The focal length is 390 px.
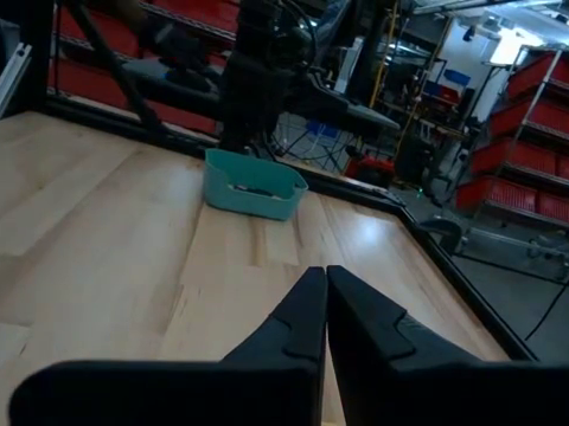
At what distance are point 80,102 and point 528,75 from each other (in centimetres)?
377.5

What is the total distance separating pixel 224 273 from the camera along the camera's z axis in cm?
41.2

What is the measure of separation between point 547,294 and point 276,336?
12.636 feet

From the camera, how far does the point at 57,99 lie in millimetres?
705

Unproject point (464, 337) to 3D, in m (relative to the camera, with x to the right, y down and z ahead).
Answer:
(0.212, 0.148, 0.452)

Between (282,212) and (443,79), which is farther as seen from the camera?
(443,79)

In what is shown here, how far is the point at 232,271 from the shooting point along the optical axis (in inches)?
16.63

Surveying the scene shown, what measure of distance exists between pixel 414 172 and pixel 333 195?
13.243 ft

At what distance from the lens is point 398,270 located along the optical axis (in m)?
0.567

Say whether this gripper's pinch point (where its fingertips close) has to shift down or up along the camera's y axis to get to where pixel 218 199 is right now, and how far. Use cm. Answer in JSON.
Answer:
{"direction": "up", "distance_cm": 3.9}

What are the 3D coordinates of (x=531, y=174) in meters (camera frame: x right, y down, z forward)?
(2.178, -0.338, 3.380)

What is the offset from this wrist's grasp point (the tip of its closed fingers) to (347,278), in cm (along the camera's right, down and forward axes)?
(0.5, -0.3, -1.3)

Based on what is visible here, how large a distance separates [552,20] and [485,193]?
7.183ft

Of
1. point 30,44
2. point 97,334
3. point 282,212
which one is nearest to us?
point 97,334

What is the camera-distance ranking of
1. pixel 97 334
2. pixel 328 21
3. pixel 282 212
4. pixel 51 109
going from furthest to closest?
pixel 328 21, pixel 51 109, pixel 282 212, pixel 97 334

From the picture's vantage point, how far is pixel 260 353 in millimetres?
60

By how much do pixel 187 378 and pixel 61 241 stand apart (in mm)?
394

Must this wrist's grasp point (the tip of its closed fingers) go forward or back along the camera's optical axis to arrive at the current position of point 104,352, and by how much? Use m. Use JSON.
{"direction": "forward", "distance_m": 0.166}

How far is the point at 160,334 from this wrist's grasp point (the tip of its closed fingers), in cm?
23.9

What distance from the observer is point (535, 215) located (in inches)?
134.33

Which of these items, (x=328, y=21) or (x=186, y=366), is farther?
(x=328, y=21)

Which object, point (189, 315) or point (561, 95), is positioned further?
point (561, 95)

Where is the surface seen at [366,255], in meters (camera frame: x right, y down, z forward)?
(0.123, 0.064, 0.580)

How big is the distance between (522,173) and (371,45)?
9.258 feet

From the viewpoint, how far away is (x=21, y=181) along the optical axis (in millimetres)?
448

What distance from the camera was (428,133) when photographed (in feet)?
14.935

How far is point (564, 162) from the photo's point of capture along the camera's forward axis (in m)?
3.381
